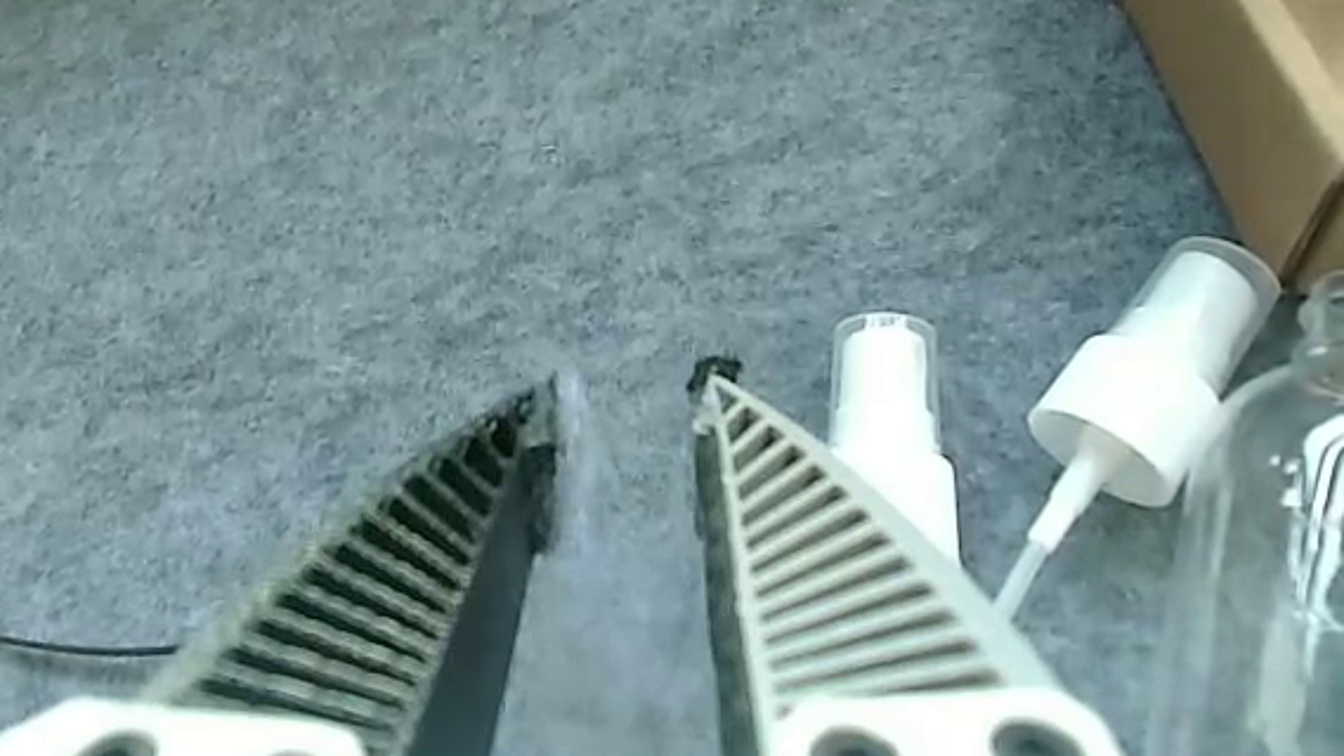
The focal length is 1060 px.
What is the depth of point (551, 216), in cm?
23.2
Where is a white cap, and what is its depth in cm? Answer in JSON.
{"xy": [1125, 416], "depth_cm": 16.0}
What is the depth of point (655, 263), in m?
0.219
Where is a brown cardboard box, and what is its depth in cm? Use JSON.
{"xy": [1253, 86], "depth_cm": 16.4}
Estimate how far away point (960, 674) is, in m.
0.084
